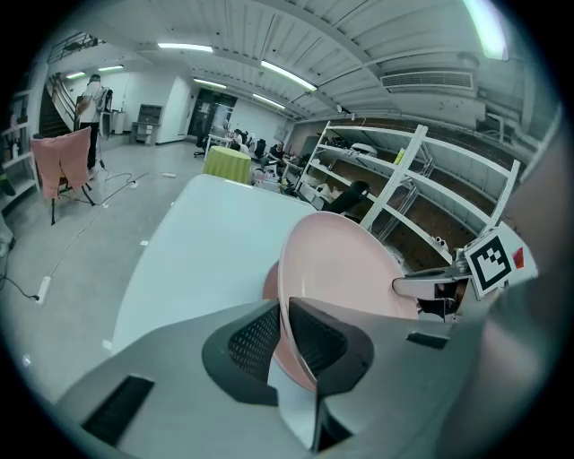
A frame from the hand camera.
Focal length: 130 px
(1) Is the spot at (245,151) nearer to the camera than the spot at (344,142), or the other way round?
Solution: spot at (344,142)
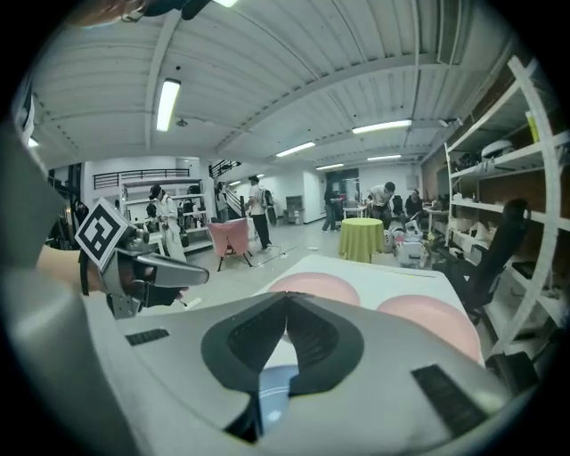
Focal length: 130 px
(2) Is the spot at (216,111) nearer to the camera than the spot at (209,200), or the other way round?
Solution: spot at (216,111)
